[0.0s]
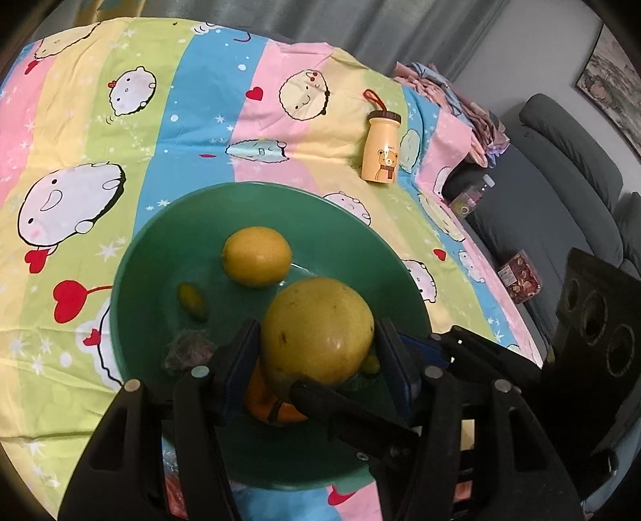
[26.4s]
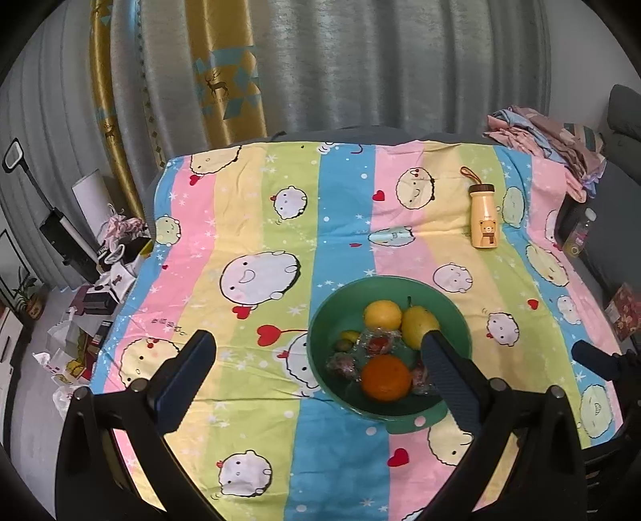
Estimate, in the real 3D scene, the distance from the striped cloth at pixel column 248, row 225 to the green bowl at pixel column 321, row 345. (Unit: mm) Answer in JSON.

{"value_mm": 354}

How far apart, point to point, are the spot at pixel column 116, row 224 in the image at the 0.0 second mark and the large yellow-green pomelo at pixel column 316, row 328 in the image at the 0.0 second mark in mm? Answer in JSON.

{"value_mm": 230}

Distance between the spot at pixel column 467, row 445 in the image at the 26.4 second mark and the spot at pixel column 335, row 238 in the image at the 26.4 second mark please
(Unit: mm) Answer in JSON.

{"value_mm": 482}

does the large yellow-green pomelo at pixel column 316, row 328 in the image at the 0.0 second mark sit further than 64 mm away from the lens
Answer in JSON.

{"value": true}

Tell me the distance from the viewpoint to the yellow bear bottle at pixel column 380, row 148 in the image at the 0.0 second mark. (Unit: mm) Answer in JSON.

{"value_mm": 399}

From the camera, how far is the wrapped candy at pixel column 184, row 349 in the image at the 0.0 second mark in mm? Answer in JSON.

{"value_mm": 132}

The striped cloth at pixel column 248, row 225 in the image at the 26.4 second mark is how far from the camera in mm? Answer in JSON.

{"value_mm": 554}

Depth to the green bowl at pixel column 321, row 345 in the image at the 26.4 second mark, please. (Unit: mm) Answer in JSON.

{"value_mm": 314}

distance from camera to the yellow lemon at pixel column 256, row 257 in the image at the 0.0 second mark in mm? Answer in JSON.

{"value_mm": 186}

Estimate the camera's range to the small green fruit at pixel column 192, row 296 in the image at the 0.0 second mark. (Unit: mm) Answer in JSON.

{"value_mm": 171}

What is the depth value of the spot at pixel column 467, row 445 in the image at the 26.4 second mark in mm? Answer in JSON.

{"value_mm": 204}

